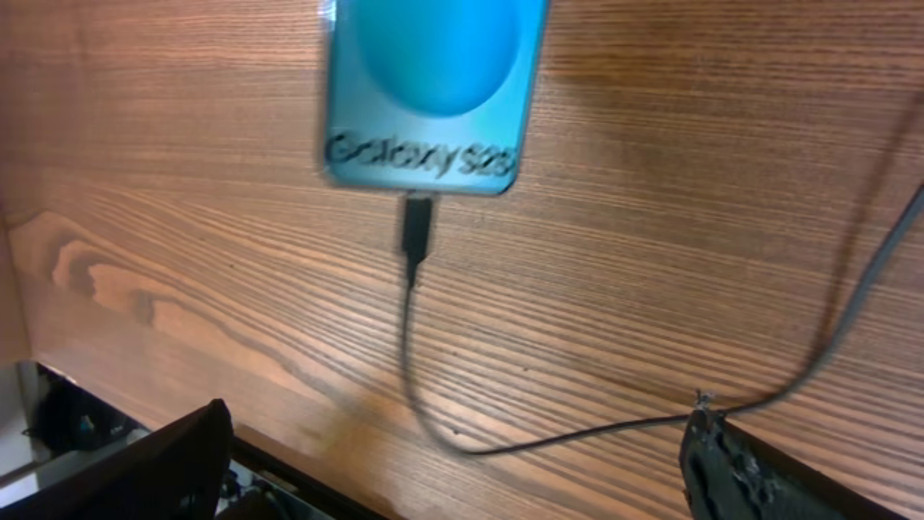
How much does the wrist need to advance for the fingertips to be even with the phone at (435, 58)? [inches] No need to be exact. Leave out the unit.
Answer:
3
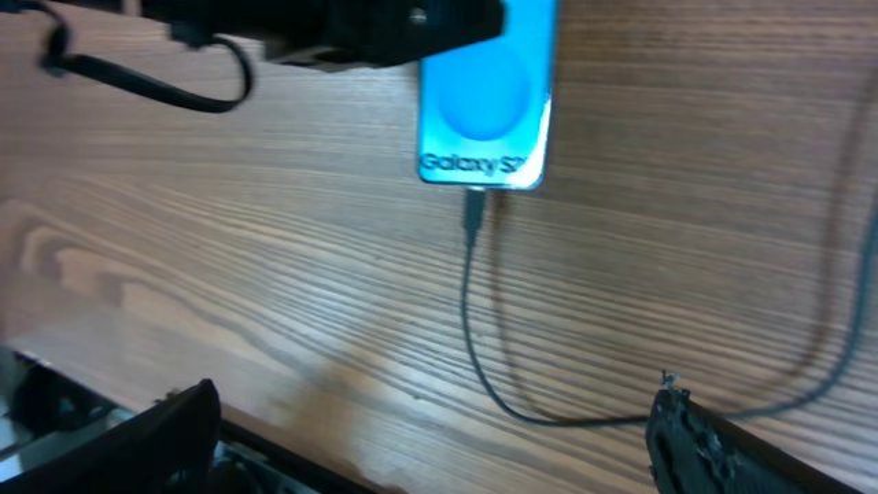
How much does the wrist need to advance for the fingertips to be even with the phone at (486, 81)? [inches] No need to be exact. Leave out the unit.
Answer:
7
